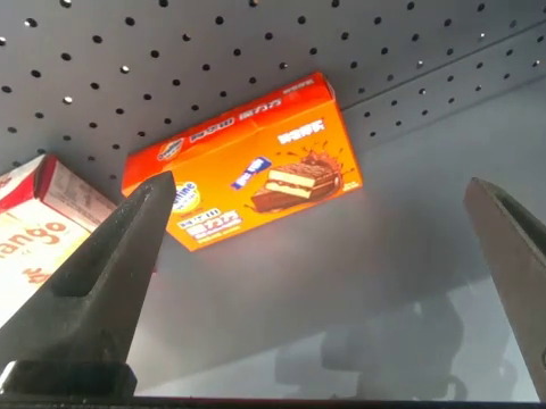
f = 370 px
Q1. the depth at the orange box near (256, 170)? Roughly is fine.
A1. 12 inches.

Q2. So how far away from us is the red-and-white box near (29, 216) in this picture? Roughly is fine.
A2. 11 inches.

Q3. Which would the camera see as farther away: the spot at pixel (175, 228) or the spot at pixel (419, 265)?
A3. The spot at pixel (175, 228).

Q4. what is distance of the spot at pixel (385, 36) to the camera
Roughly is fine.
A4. 11 inches.

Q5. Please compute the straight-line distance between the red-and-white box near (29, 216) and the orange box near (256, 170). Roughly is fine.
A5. 7 inches.

